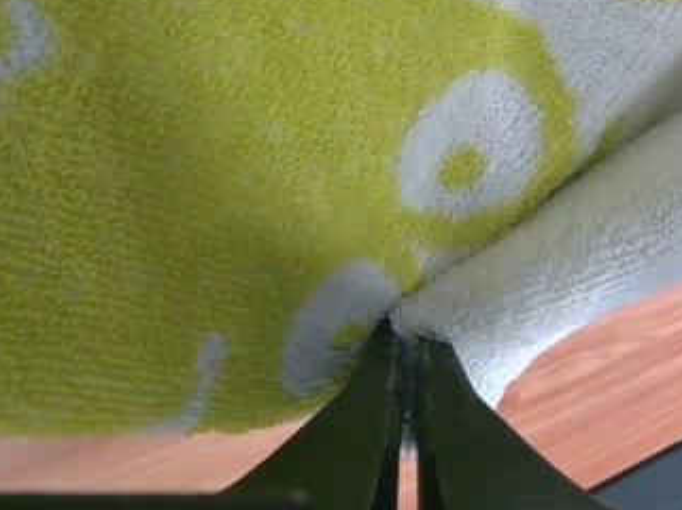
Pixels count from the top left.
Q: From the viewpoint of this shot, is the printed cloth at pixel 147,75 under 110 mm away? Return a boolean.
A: true
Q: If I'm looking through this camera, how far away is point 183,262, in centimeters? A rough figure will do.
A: 11 cm
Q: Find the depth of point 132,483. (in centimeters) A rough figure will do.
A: 15 cm
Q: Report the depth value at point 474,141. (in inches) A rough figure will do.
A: 5 in
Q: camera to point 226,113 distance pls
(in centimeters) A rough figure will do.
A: 10 cm
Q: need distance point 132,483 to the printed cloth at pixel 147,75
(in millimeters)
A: 90 mm
